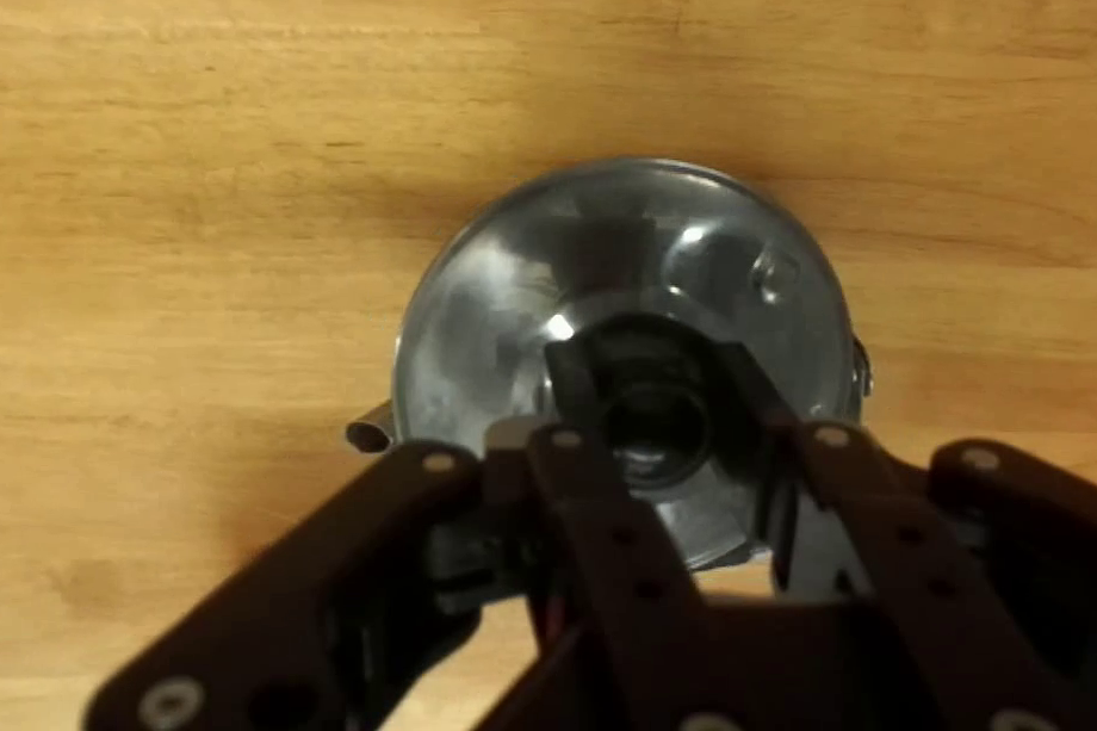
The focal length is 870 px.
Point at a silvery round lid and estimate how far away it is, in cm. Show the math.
Position in the image: (633, 234)
Endpoints: (405, 318), (836, 279)
Size in pixels = √((836 - 405)² + (318 - 279)²) = 433 px
Real size ≈ 8.6 cm
Depth = focal length × real size / size in pixels = 870 × 8.6 / 433 = 17.3 cm
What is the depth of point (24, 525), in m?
0.370
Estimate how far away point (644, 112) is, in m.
0.295
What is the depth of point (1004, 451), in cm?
12.2
